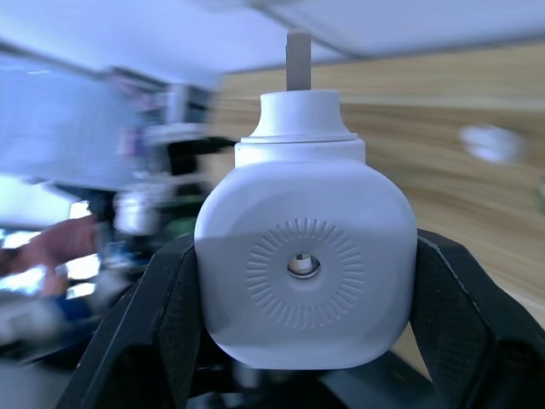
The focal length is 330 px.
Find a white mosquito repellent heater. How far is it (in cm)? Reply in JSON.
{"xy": [305, 234], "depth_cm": 8.0}
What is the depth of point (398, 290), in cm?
8.3
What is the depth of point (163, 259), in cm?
7.6
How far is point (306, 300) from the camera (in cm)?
8.5
